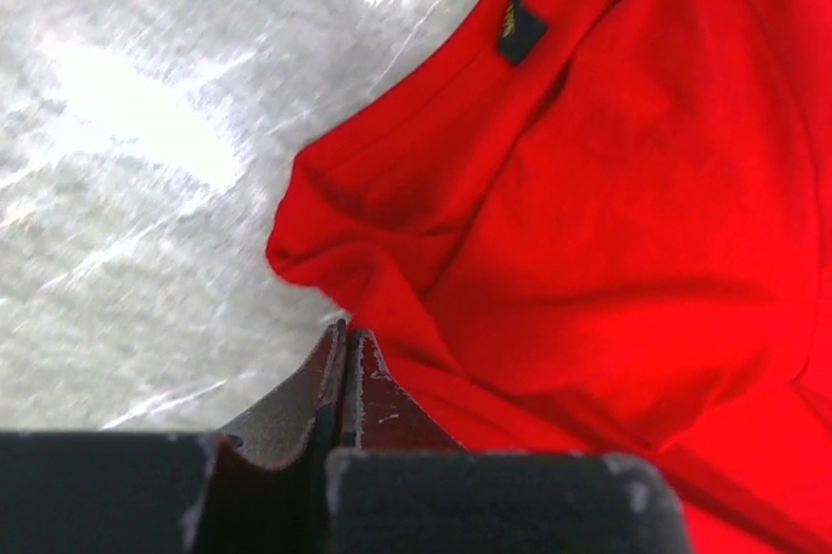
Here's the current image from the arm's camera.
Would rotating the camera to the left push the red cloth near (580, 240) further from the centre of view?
Yes

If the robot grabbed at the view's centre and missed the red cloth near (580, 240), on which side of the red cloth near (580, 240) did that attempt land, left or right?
Left

